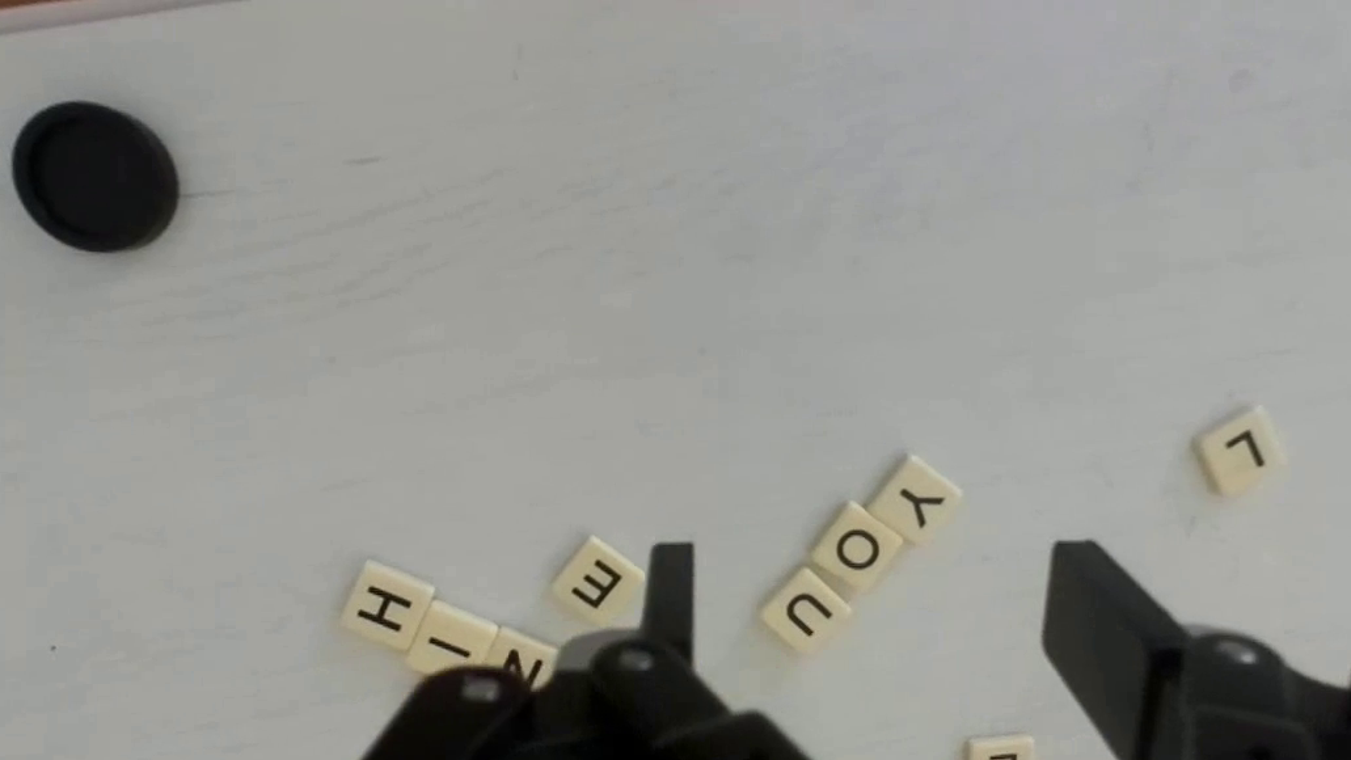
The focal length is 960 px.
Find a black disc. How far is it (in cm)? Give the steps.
Location: (96, 177)
Edge pixels: (96, 104), (96, 252)
Apparent span = 252 − 104 = 148 px
Physical span ≈ 3.1 cm
Depth = focal length × physical span / apparent span = 960 × 3.1 / 148 = 20.1 cm
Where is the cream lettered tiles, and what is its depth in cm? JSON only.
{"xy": [857, 548], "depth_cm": 25.2}
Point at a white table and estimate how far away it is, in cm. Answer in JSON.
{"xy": [699, 328], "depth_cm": 23.6}
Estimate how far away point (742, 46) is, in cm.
22.3
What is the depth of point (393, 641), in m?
0.24
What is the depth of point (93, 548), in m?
0.23
